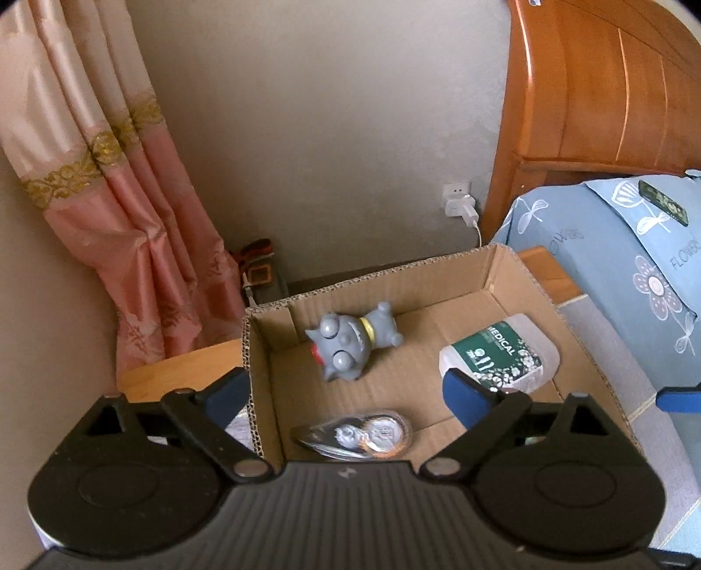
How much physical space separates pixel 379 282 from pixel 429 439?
13.6 cm

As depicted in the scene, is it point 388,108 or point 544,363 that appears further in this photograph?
point 388,108

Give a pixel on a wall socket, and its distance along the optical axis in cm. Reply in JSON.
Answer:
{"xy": [458, 204], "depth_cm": 85.1}

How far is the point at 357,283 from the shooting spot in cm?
26.9

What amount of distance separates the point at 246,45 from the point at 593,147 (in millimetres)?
816

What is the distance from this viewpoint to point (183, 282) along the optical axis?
503 millimetres

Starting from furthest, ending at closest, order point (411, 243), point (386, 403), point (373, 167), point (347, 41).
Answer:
1. point (411, 243)
2. point (373, 167)
3. point (347, 41)
4. point (386, 403)

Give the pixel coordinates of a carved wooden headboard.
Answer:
(605, 88)

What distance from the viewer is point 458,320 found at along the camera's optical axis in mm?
308

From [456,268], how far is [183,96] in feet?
2.089

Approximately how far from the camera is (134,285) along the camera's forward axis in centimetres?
46.6

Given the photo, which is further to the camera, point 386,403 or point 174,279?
point 174,279

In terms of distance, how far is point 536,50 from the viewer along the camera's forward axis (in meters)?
0.418

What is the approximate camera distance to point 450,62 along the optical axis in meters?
0.576

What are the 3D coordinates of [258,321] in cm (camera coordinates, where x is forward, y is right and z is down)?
(26.0, -7.2, 2.2)

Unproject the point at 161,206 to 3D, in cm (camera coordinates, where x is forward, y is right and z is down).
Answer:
(44.8, -29.6, -14.1)

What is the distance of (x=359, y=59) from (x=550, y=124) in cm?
42.7

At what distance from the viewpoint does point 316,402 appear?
0.261 meters

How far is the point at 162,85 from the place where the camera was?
49.2 centimetres
